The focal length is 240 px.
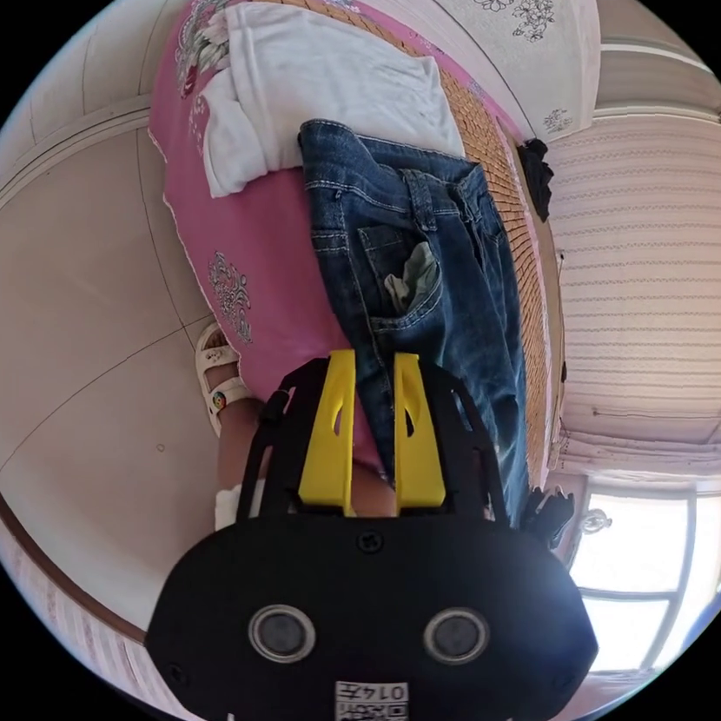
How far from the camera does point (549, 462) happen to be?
1.330 metres

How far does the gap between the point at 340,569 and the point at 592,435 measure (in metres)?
2.906

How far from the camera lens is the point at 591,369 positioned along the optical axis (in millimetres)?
1552

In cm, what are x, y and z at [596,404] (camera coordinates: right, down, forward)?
(221.0, 44.7, 162.2)

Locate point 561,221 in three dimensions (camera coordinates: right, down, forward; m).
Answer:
(1.442, -0.999, 1.215)

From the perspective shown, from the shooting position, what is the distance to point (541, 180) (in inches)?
34.10

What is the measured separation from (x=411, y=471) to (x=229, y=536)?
0.175ft

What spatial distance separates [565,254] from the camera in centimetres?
131.8

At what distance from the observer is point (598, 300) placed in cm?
128.8

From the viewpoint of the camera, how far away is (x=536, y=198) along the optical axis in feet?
2.884

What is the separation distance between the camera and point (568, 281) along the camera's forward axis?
139.7cm

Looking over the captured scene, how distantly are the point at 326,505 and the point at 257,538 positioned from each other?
2.1 centimetres

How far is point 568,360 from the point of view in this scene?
167.5 centimetres

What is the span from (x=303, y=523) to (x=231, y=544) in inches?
0.77

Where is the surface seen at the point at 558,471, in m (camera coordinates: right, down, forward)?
(1.903, 1.116, 1.769)

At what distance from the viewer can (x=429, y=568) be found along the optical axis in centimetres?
4.1
